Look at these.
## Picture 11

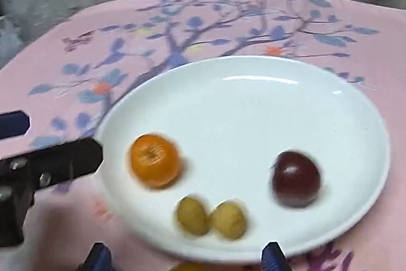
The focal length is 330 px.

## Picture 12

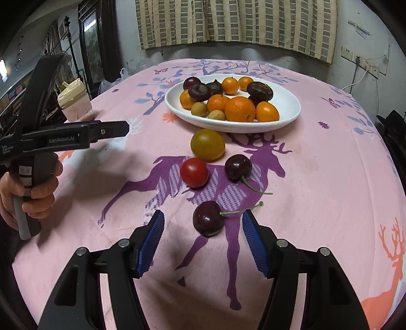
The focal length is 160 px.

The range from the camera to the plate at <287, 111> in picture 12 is 24 centimeters.
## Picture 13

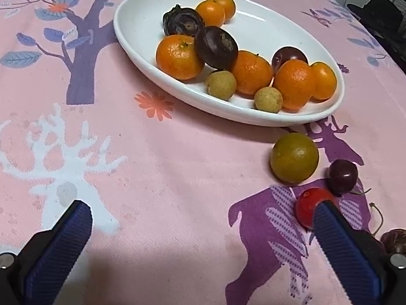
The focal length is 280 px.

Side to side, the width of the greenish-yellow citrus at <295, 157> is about 4 centimeters.
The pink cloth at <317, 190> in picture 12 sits 15 centimeters from the camera.
